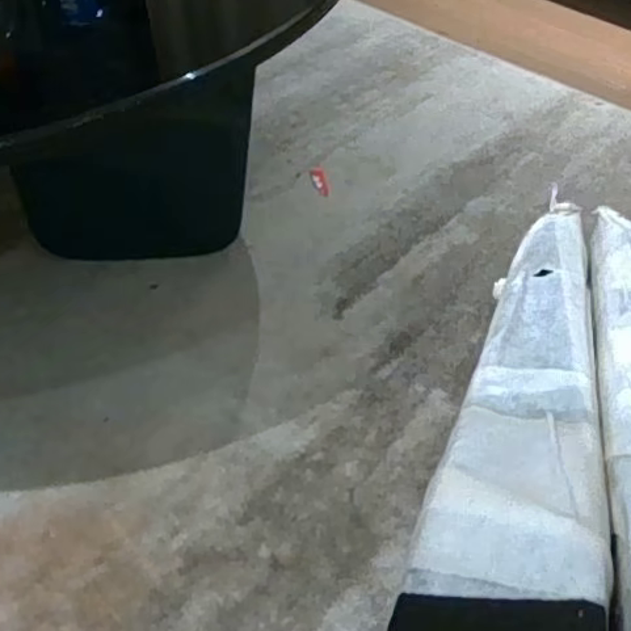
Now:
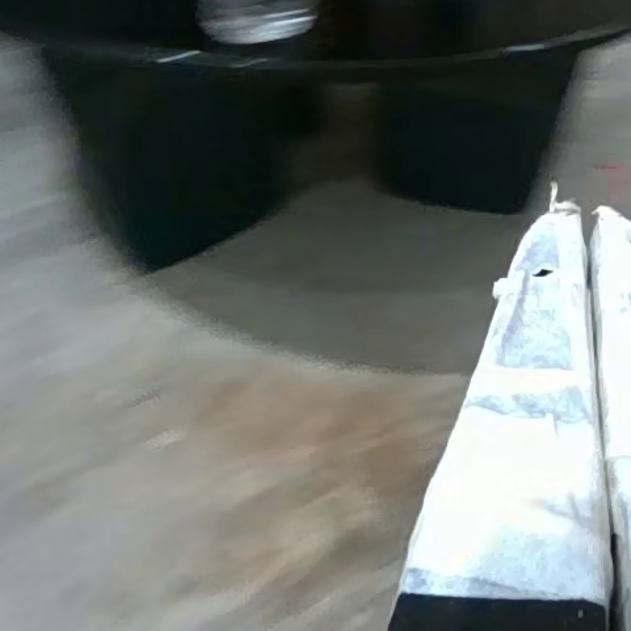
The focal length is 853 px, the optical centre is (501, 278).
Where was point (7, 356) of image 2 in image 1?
out of view
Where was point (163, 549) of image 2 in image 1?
out of view
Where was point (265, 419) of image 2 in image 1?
out of view
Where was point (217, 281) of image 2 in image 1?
out of view
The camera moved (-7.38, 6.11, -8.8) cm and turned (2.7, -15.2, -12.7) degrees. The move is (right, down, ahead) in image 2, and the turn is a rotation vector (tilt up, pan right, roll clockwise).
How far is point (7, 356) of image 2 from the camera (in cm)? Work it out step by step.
Same point in image 1: out of view, so can't triangulate
Depth by eye ≈ 95.4 cm
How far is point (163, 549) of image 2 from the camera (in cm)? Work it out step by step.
Same point in image 1: out of view, so can't triangulate
Depth by eye ≈ 79.6 cm
